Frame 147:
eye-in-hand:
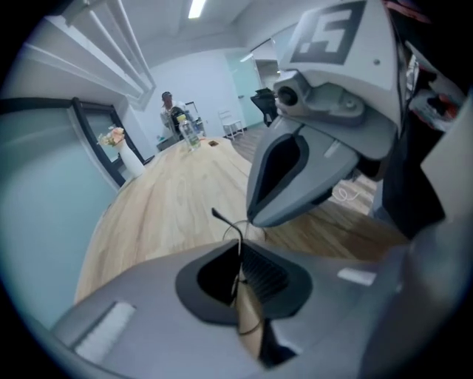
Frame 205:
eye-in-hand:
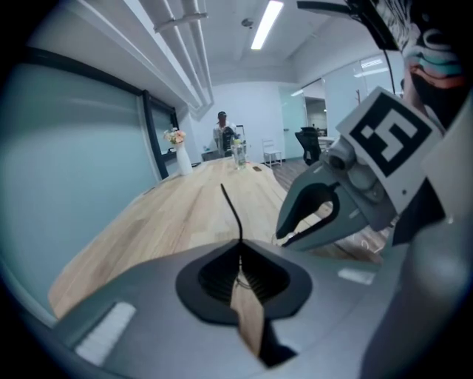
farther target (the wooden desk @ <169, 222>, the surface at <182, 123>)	the surface at <182, 123>
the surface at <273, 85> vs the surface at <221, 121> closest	the surface at <221, 121>
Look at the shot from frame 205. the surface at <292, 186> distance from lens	150 mm
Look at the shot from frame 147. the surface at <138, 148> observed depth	1486 mm
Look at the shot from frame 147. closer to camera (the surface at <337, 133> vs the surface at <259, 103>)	the surface at <337, 133>
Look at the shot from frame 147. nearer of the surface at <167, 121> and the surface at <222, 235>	the surface at <222, 235>
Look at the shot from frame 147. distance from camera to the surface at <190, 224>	178 mm
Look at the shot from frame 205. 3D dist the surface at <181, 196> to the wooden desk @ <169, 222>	167 mm
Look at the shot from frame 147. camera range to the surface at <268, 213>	107 mm
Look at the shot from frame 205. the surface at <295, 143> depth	3285 mm
